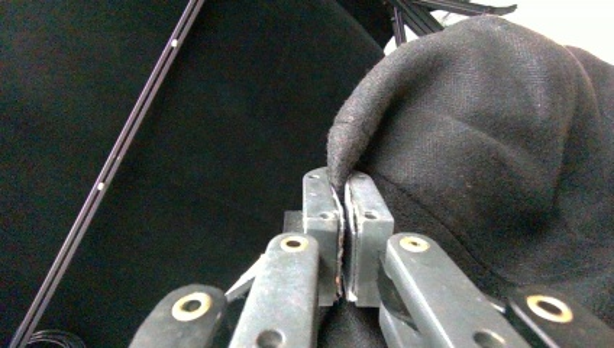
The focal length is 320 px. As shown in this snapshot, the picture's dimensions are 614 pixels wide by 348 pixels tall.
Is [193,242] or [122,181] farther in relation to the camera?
[193,242]

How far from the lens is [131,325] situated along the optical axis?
1199 mm

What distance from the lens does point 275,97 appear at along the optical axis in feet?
4.24

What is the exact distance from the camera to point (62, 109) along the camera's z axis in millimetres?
971

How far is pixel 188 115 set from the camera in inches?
45.33

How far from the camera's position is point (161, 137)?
1122 millimetres

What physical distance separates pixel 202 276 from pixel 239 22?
100.8 cm

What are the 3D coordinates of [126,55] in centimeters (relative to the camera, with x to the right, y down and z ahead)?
(-58.6, -38.4, 102.0)

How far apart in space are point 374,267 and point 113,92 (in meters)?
1.18

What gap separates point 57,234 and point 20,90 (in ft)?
1.49

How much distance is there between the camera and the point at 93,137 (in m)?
1.02

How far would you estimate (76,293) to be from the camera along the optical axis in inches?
42.96

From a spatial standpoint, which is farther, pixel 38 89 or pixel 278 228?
pixel 278 228

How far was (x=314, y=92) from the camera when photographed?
4.487 ft

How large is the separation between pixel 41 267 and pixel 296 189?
3.070 feet

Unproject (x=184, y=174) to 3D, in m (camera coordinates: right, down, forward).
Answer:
(-0.458, 0.004, 1.182)

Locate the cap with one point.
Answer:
(478, 145)
